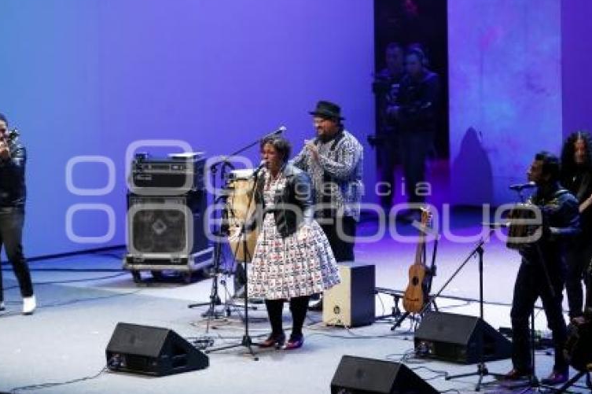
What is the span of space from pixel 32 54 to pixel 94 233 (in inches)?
108

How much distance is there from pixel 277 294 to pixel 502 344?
167 centimetres

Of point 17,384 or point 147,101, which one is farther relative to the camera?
point 147,101

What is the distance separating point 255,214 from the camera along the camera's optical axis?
62.2 feet

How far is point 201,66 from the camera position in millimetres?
30513

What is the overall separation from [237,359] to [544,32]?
48.3 feet

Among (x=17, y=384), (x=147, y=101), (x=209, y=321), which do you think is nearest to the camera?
(x=17, y=384)

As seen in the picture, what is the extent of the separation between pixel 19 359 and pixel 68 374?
113 cm

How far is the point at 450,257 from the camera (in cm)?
2633

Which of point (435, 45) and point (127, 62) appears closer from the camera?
point (127, 62)

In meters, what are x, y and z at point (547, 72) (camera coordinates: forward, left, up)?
(31.45, -3.28, 1.62)

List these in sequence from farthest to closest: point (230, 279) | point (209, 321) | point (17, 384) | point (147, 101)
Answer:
point (147, 101) > point (230, 279) > point (209, 321) > point (17, 384)

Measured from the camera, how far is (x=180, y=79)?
3007 cm

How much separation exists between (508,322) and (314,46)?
1407 cm

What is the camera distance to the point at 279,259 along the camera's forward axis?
17.7 metres

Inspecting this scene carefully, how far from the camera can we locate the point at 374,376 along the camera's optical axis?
1467 centimetres

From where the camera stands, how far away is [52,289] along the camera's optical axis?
79.1 feet

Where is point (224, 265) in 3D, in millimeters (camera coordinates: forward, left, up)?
(25450, 755, -721)

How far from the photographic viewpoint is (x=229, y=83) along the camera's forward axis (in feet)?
103

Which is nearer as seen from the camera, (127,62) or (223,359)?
(223,359)

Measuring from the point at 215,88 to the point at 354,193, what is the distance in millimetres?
10097

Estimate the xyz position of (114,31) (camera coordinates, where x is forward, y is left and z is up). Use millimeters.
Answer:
(28666, 2158, 1971)

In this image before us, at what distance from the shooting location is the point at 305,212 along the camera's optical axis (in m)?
17.9
